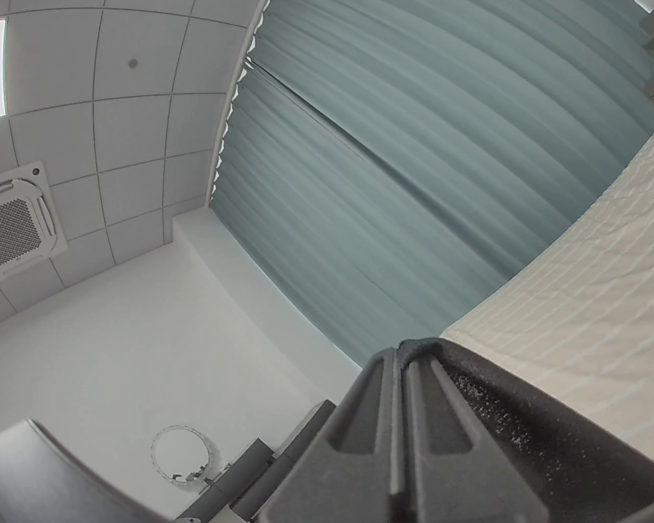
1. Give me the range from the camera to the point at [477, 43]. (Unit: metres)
0.91 m.
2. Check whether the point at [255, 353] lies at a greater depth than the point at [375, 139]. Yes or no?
Yes.
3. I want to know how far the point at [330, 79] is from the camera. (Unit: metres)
1.52 m.
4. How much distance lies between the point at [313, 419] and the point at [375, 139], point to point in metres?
2.25 m.
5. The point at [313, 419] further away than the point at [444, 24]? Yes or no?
Yes.
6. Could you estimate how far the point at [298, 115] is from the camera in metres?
1.80 m.
